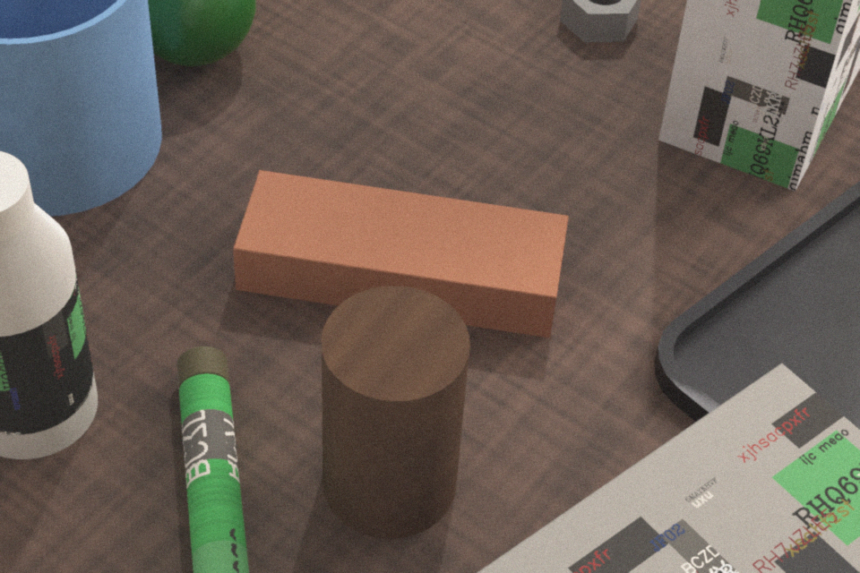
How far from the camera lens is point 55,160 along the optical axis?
64.8 centimetres

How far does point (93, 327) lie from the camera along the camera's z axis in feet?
2.078

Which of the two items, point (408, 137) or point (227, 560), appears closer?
point (227, 560)

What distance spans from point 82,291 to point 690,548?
0.271 m

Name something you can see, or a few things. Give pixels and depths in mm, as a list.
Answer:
- block [400,248]: 634 mm

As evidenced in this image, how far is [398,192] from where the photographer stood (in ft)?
2.146

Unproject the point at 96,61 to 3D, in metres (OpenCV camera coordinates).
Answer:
(-0.127, -0.085, 0.623)

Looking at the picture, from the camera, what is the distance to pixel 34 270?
0.532 metres

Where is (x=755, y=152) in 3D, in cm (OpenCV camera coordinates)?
(13.8, -5.7, 69.4)

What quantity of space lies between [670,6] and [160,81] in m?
0.242

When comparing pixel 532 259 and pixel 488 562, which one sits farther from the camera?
pixel 532 259

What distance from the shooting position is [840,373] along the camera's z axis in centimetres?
63.0

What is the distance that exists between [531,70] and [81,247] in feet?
0.721

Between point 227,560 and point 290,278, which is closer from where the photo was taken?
point 227,560

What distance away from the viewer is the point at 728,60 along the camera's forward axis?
66.8 centimetres

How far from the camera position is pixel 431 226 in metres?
0.642

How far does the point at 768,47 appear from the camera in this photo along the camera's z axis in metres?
0.654

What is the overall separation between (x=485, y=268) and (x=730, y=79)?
136mm
